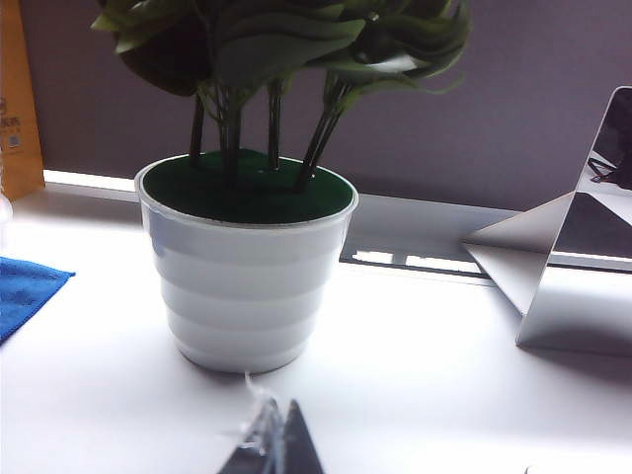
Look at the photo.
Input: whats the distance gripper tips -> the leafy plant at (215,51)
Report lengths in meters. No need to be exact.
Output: It measures 0.20 m.
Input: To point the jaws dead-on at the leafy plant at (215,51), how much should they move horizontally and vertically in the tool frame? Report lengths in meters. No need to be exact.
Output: The alignment correction needed for the leafy plant at (215,51) in the tool frame is 0.05 m to the left and 0.05 m up.
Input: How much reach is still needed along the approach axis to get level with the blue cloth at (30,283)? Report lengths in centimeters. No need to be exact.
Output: Still 27 cm.
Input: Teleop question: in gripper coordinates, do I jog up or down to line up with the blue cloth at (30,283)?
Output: In the gripper frame, the vertical direction toward the blue cloth at (30,283) is down.
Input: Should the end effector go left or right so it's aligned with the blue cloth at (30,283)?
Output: Confirmed: left.
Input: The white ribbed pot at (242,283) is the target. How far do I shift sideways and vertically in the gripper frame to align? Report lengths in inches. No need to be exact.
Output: The gripper should go 2 in to the left and 3 in down.
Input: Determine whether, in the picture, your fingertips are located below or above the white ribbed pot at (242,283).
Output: The fingertips appear below the white ribbed pot at (242,283) in the picture.
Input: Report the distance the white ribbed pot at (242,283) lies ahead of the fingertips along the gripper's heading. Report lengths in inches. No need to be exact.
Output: Something like 7 in.
